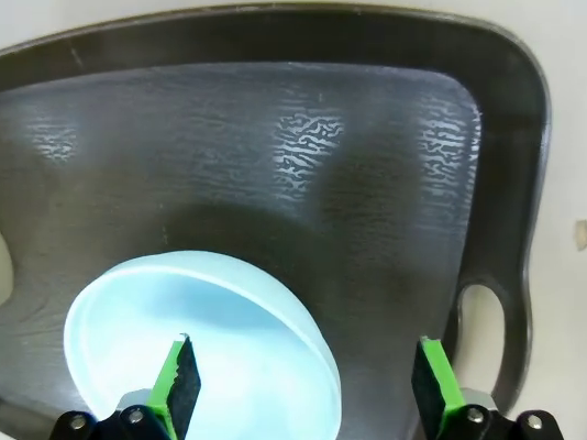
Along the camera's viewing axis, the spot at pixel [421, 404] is 13.2 centimeters out.
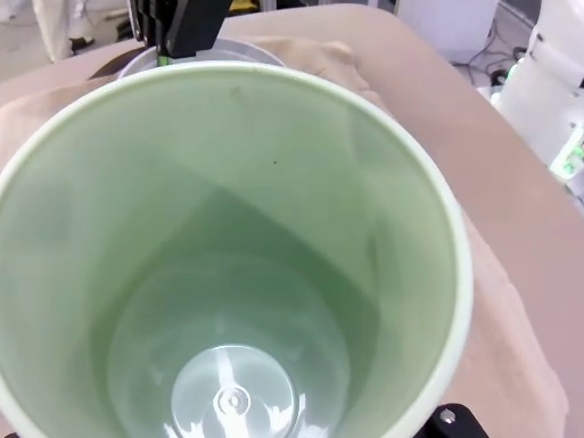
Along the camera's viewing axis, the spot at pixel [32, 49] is 209.3 centimeters out.
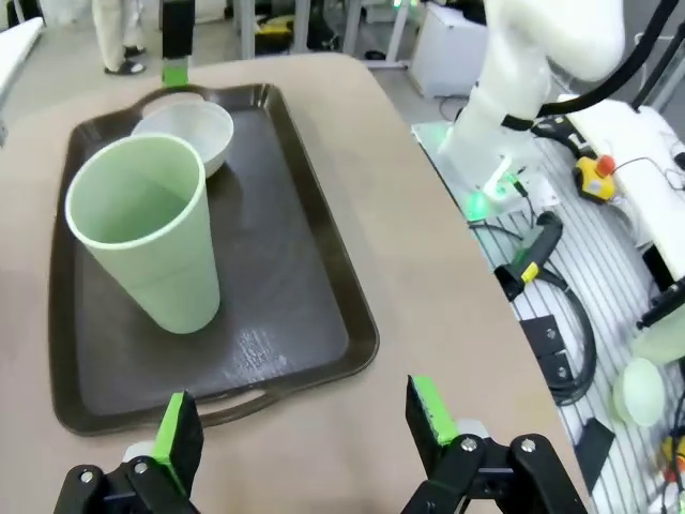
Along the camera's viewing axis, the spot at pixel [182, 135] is 41.2 centimeters out.
